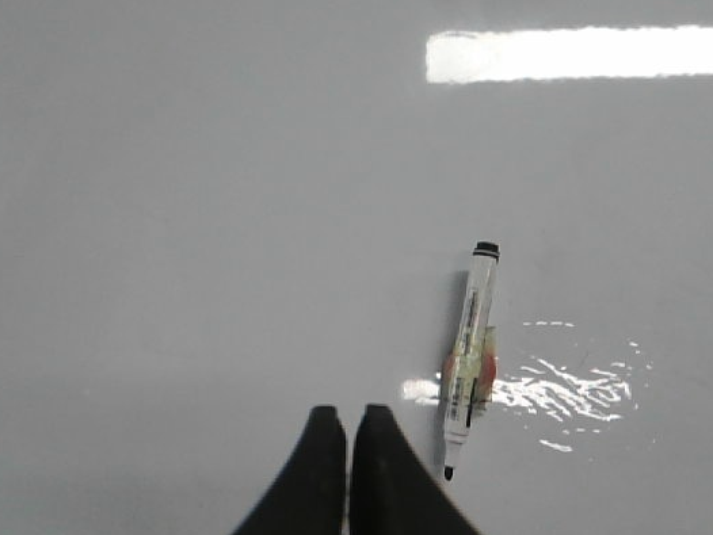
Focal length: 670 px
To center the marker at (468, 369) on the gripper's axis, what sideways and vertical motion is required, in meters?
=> right 0.071 and down 0.119
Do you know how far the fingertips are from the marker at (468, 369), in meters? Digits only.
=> 0.277
